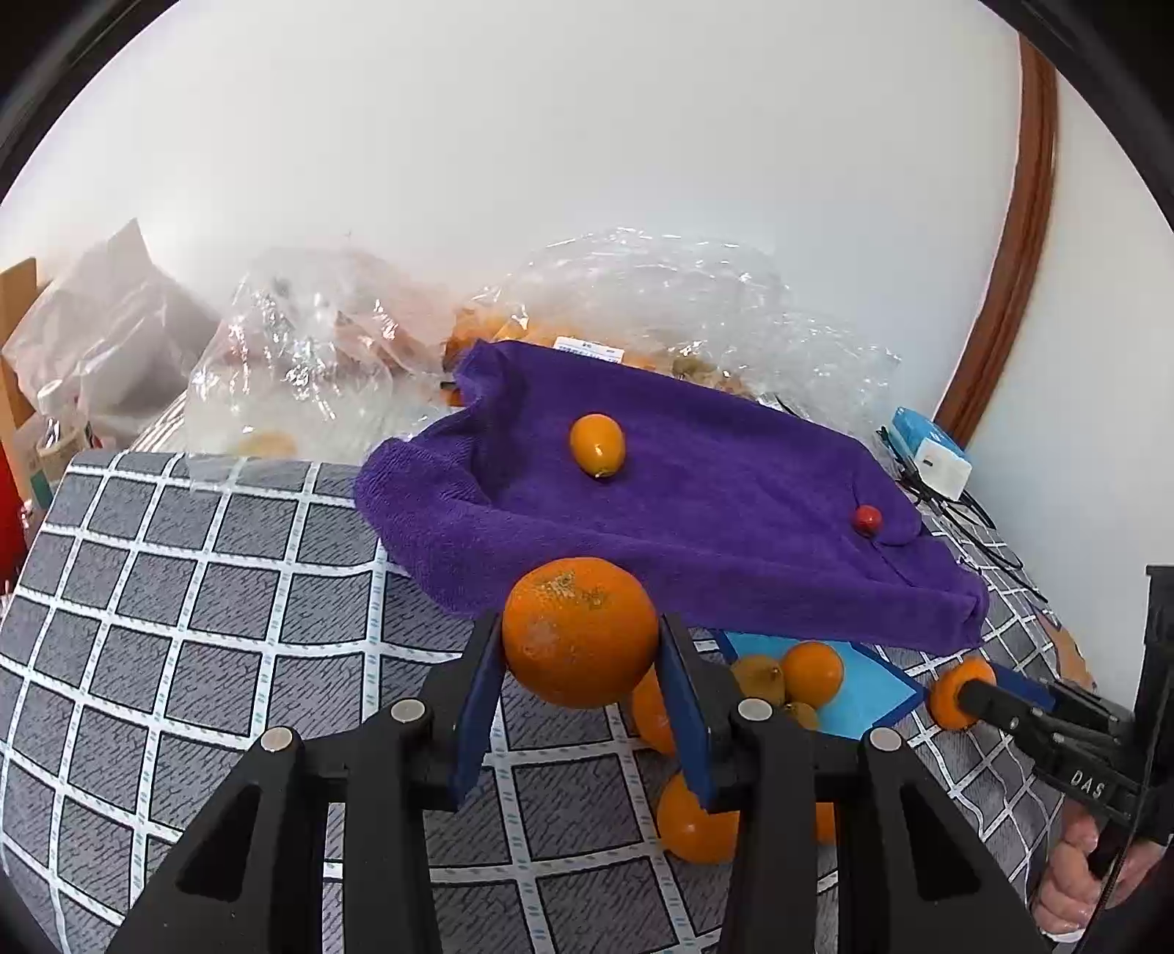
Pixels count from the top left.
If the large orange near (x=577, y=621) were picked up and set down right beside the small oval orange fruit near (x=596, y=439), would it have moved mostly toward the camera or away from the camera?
Away from the camera

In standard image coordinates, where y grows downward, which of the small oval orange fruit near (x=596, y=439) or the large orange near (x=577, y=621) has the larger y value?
The large orange

